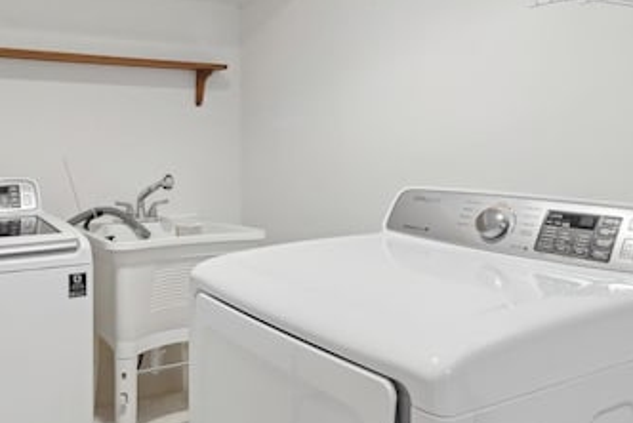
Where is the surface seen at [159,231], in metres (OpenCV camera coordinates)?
(-0.67, 0.09, 2.52)

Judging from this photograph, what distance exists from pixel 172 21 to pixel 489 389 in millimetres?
2440

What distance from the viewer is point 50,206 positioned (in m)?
2.43

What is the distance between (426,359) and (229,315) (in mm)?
412

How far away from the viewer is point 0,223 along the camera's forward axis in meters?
1.91

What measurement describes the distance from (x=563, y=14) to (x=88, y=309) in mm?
1501

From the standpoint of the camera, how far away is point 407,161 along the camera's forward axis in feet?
7.08

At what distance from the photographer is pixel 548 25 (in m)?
1.76

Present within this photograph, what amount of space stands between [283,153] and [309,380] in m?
1.92

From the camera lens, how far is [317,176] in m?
2.54

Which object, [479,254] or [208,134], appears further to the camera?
[208,134]

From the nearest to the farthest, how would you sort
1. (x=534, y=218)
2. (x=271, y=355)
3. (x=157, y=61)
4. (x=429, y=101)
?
(x=271, y=355) → (x=534, y=218) → (x=429, y=101) → (x=157, y=61)

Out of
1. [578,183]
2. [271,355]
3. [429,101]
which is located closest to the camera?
[271,355]

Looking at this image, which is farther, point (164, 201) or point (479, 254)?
point (164, 201)

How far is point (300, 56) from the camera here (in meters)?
2.62

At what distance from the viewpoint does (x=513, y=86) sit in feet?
6.05

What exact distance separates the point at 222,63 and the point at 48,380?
71.5 inches

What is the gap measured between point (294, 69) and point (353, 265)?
1.64 m

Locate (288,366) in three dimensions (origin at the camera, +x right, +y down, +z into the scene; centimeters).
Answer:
(-5, 24, 93)

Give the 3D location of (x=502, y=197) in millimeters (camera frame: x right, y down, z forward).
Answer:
(390, -28, 1413)

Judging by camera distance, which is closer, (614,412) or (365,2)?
(614,412)

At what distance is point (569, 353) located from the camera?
0.88 m

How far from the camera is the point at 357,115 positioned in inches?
92.4
